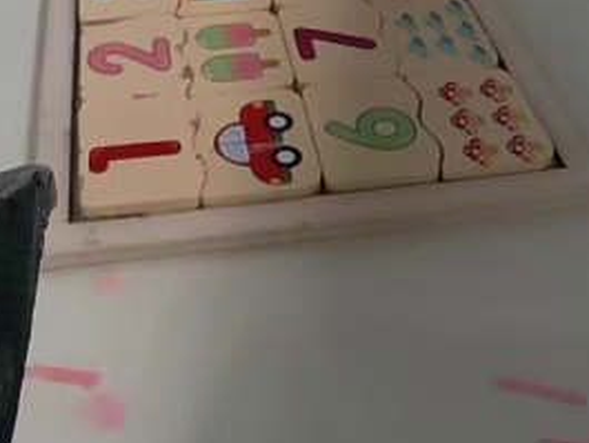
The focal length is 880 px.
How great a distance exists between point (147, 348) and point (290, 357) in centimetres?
2.7

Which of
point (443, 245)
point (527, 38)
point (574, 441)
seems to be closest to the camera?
point (574, 441)

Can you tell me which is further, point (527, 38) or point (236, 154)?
point (527, 38)

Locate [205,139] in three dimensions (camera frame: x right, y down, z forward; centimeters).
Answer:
(-2.1, -2.0, 20.8)

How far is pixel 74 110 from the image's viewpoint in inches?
8.57

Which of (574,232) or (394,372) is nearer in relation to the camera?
(394,372)

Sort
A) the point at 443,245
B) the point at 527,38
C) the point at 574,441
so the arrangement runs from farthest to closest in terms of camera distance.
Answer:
the point at 527,38 → the point at 443,245 → the point at 574,441

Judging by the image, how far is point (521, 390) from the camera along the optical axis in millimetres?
169

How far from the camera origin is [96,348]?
0.172 m

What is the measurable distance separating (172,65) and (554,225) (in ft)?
0.340

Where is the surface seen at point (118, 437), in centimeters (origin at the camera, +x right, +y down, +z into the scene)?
(-3.1, 3.7, 15.9)

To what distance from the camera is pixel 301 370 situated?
170 millimetres

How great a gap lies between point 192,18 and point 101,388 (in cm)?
11.7

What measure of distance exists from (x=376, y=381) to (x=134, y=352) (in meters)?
0.046

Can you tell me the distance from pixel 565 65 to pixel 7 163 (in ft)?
0.489

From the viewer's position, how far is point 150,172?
0.654ft

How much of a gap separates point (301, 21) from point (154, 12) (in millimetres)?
42

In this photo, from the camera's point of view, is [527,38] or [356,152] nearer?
[356,152]

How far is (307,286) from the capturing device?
0.603 ft

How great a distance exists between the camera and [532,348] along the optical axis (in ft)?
0.574

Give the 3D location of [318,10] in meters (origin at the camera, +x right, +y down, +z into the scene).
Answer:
(0.007, -0.061, 0.248)

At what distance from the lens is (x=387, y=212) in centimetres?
19.6

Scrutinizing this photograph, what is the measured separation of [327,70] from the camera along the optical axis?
22.7 centimetres
